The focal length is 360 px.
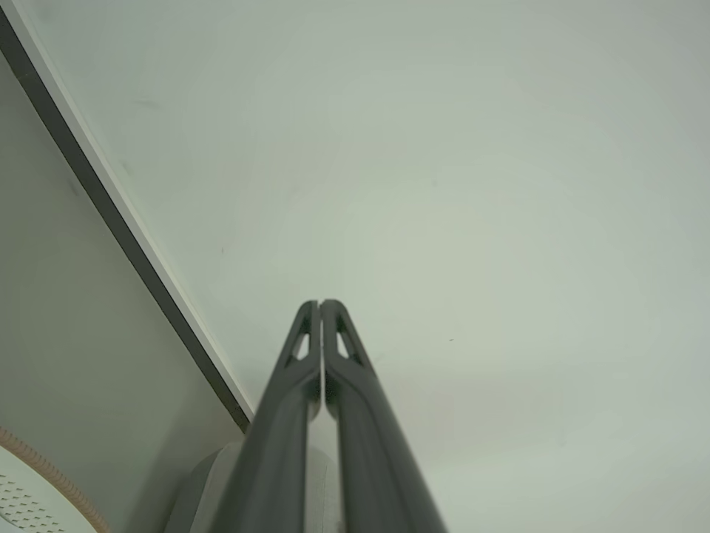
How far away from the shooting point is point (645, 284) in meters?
0.73

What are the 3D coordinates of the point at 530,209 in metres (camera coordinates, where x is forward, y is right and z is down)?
(0.658, 0.301, -0.098)

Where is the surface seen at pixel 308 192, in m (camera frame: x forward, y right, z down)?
(0.635, -0.083, -0.129)

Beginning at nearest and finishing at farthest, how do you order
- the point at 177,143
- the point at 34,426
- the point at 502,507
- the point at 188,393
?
the point at 34,426
the point at 177,143
the point at 188,393
the point at 502,507

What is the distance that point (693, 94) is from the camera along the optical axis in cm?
56.7

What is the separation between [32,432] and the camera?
428 millimetres

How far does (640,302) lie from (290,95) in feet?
2.52

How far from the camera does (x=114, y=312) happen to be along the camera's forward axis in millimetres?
625

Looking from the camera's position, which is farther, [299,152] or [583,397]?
[583,397]

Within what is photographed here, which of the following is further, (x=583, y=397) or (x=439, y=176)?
(x=583, y=397)

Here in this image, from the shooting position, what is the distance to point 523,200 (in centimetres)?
65.0

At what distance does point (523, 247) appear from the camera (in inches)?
27.36

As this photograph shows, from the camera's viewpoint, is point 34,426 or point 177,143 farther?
point 177,143

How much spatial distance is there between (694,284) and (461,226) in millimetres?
475

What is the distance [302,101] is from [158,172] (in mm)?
283

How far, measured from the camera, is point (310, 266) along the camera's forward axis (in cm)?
70.7

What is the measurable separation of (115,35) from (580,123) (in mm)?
722

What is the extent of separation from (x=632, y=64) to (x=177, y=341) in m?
0.96

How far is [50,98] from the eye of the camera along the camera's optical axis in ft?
1.75

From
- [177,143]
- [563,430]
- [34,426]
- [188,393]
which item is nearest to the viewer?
[34,426]

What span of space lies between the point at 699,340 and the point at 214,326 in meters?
1.04

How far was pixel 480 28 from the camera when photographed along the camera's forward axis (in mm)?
526

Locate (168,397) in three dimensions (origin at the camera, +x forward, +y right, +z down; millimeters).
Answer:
(715, -398, 280)
